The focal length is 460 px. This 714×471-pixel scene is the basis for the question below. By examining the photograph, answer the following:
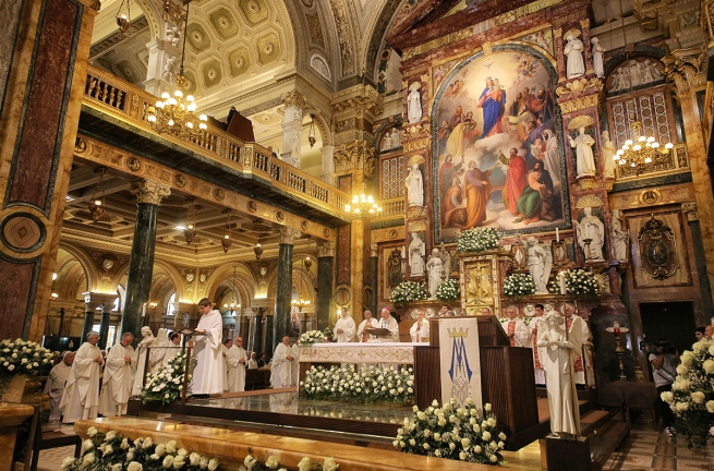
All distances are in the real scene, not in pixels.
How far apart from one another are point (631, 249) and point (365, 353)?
8723mm

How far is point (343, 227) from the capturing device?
17.0m

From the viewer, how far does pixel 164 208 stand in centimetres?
1614

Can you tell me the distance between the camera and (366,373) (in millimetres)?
6578

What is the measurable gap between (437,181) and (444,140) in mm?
1378

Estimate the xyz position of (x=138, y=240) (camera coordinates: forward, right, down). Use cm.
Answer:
(1050, -494, 11)

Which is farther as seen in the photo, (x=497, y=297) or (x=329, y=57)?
(x=329, y=57)

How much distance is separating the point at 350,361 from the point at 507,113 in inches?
383

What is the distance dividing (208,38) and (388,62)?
270 inches

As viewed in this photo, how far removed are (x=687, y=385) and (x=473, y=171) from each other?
11459mm

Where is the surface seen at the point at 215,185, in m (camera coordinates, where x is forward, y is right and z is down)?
(12.66, -3.88, -1.36)

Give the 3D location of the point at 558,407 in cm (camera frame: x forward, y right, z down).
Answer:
(358, 156, 133)

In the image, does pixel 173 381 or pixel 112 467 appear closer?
pixel 112 467

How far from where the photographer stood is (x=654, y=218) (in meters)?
11.9

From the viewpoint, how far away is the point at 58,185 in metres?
7.83

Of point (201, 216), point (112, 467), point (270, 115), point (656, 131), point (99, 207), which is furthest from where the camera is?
point (270, 115)

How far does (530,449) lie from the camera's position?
184 inches

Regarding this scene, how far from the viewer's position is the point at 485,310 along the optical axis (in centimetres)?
1146

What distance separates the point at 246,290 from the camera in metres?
22.8

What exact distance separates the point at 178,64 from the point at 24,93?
7.13 metres

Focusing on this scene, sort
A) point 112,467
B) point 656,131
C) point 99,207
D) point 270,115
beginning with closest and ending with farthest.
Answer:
1. point 112,467
2. point 99,207
3. point 656,131
4. point 270,115

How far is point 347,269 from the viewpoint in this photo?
1634 cm
